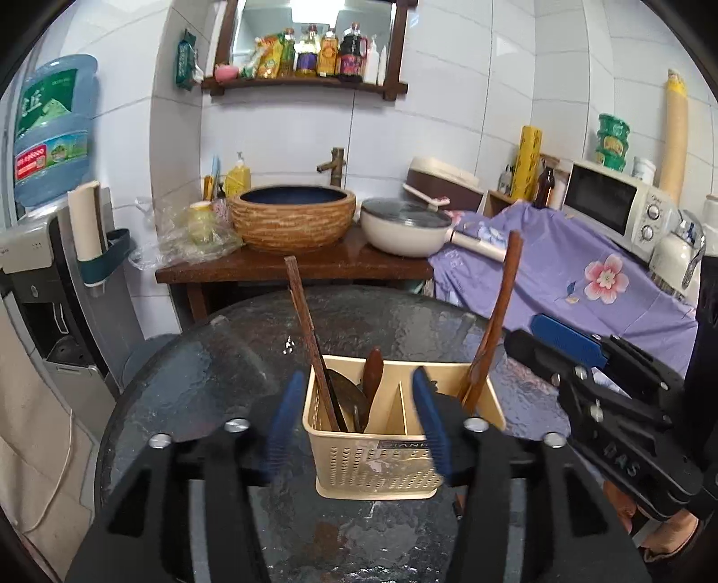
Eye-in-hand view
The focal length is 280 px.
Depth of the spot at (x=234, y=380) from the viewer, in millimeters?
Approximately 364 mm.
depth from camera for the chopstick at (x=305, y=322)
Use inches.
Approximately 7.3 in.
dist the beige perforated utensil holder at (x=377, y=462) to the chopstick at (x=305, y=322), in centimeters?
Approximately 11.7 cm.
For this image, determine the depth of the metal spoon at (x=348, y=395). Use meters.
Approximately 0.213 m.
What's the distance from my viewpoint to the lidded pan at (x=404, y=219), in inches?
Approximately 28.3 in.
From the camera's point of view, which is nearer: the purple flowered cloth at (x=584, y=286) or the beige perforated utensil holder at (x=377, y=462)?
The beige perforated utensil holder.
